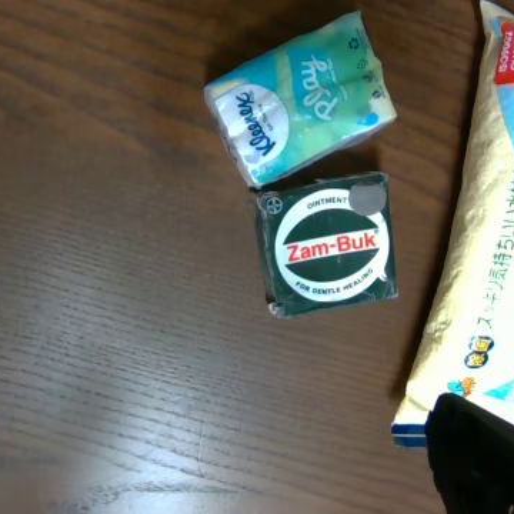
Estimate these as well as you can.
the green packet at [300, 102] span:
76 millimeters
the green packet at [300, 102] depth estimate:
203 millimeters
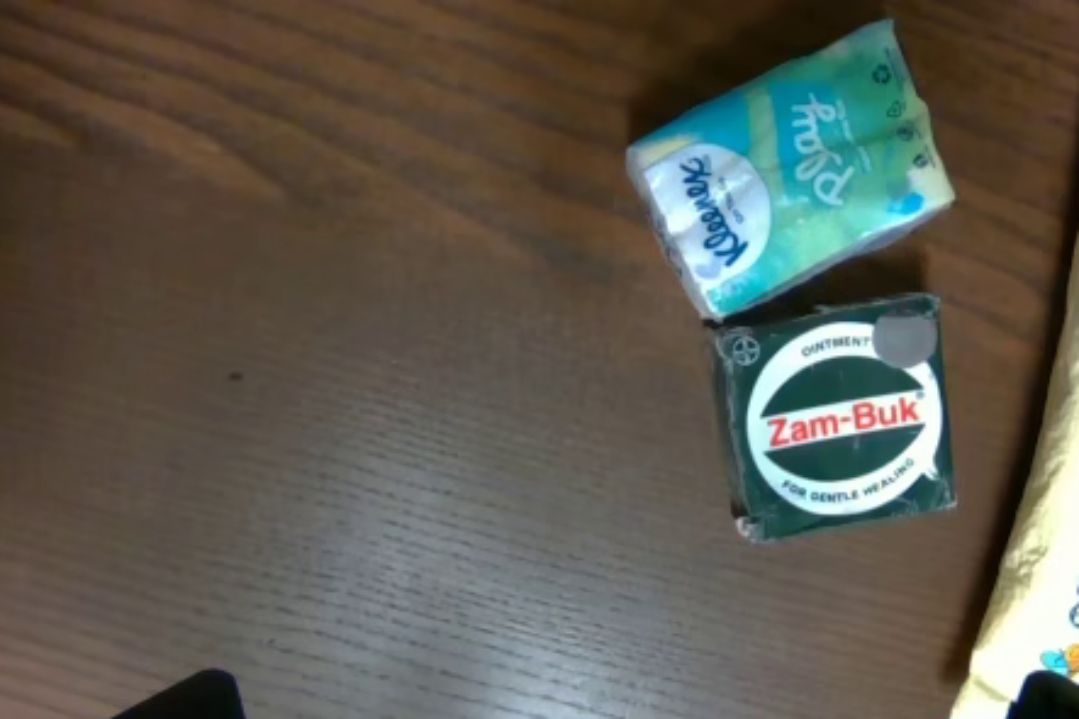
the green packet at [790, 174] depth estimate:
203 millimeters
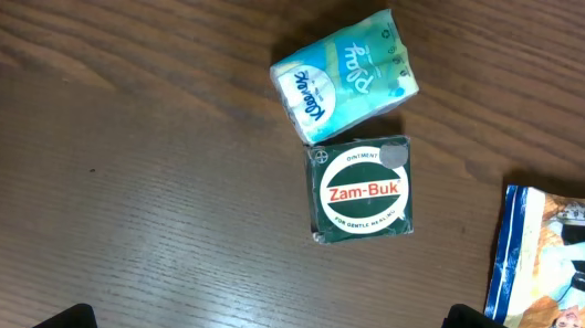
the teal tissue pack depth estimate:
202 millimeters
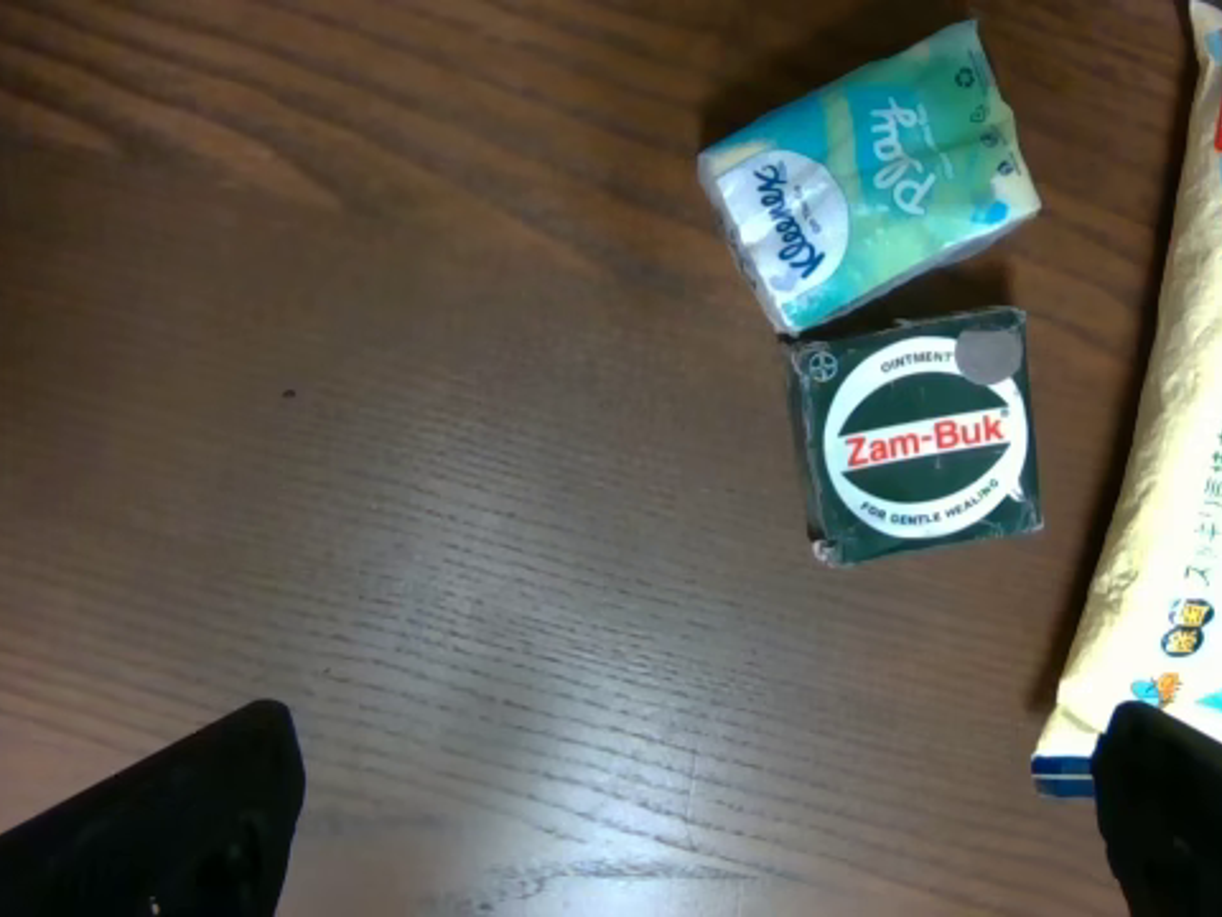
the green packet at [869, 182] depth estimate:
203 millimeters
